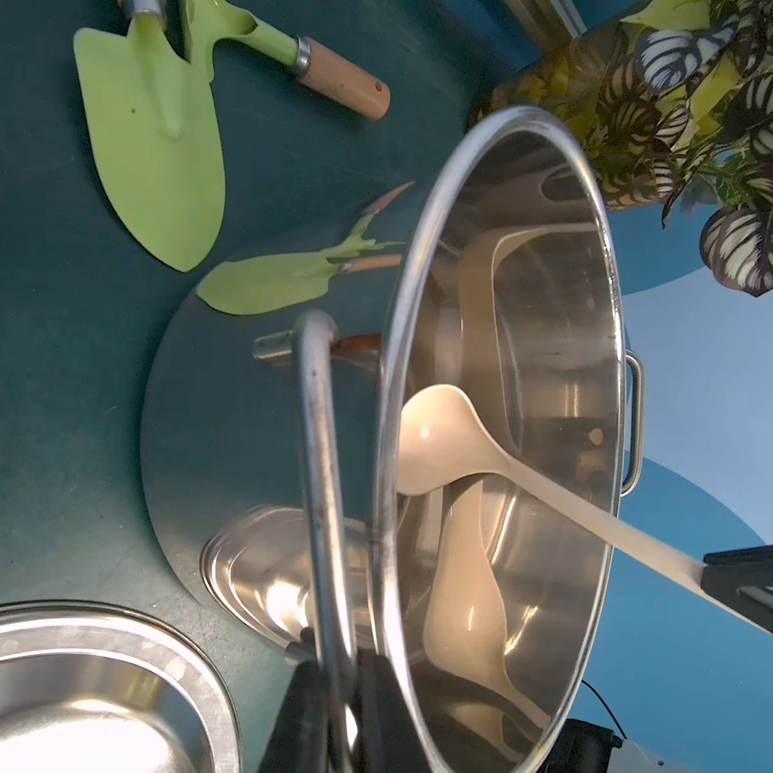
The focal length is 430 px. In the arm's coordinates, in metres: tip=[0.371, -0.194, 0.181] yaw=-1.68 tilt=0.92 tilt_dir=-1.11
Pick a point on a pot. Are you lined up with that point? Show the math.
Pot: pixel (491, 323)
Spot straight below the gripper: (350, 646)
Gap right in the picture: about 0.209 m
Gap up in the picture: about 0.093 m
Picture right, in the arm's axes = (cos(yaw), sin(yaw)) = (cos(-1.68), sin(-1.68)) = (-0.109, -0.994)
Picture up, in the arm's axes = (-sin(yaw), cos(yaw)) = (0.994, -0.109)
Move = gap right * picture right + gap up * picture up = 0.209 * (-0.109, -0.994) + 0.093 * (0.994, -0.109) = (0.070, -0.218) m
Goal = tip + move = (0.371, -0.194) + (0.070, -0.218) = (0.441, -0.412) m
Distance to move = sqrt(0.070^2 + (-0.218)^2) = 0.229 m
Lined up (within 0.02 m)? 0.229 >= 0.02, so no
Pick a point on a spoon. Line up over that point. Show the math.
Spoon: pixel (448, 446)
Spot straight below the gripper: (350, 646)
Gap right in the picture: about 0.205 m
Gap up in the picture: about 0.014 m
Picture right, in the arm's axes = (cos(yaw), sin(yaw)) = (cos(-1.68), sin(-1.68)) = (-0.109, -0.994)
Picture up, in the arm's axes = (-sin(yaw), cos(yaw)) = (0.994, -0.109)
Move = gap right * picture right + gap up * picture up = 0.205 * (-0.109, -0.994) + 0.014 * (0.994, -0.109) = (-0.008, -0.205) m
Goal = tip + move = (0.371, -0.194) + (-0.008, -0.205) = (0.363, -0.399) m
Distance to move = sqrt((-0.008)^2 + (-0.205)^2) = 0.205 m
Already lined up (within 0.02 m)? 0.205 >= 0.02, so no
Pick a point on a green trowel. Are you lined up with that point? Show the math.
Green trowel: pixel (147, 95)
Spot straight below the gripper: (350, 646)
Gap right in the picture: about 0.024 m, ignoring height (the point only appears left of the landing spot because of the viewpoint)
Gap up in the picture: about 0.190 m
Picture right, in the arm's axes = (cos(yaw), sin(yaw)) = (cos(-1.68), sin(-1.68)) = (-0.109, -0.994)
Picture up, in the arm's axes = (-sin(yaw), cos(yaw)) = (0.994, -0.109)
Move = gap right * picture right + gap up * picture up = 0.024 * (-0.109, -0.994) + 0.190 * (0.994, -0.109) = (0.186, -0.045) m
Goal = tip + move = (0.371, -0.194) + (0.186, -0.045) = (0.557, -0.239) m
Distance to move = sqrt(0.186^2 + (-0.045)^2) = 0.191 m
Lined up (within 0.02 m)? 0.191 >= 0.02, so no
